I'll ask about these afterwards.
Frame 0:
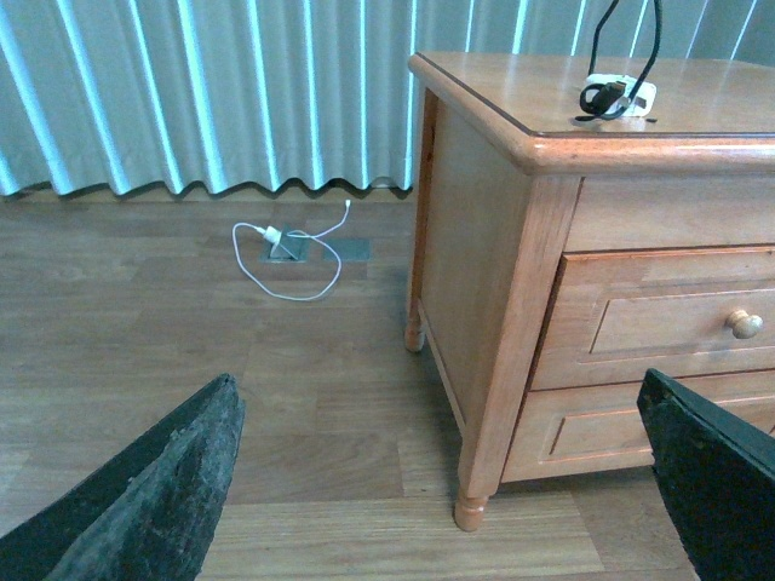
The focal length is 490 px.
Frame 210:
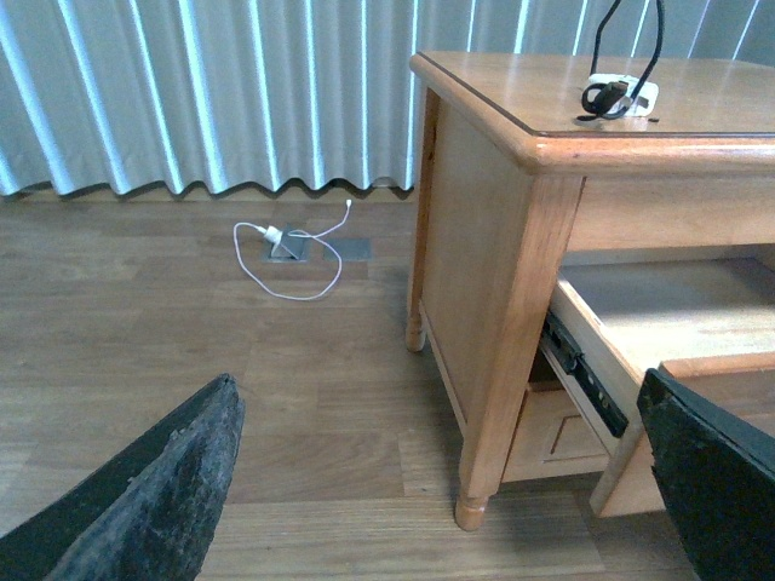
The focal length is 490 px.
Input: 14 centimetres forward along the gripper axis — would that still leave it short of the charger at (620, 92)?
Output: yes
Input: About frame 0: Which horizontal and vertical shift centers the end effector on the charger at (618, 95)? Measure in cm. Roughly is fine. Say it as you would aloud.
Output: right by sixteen centimetres, then up by two centimetres
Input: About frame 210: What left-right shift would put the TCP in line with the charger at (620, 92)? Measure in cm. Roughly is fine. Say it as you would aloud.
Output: right by sixteen centimetres
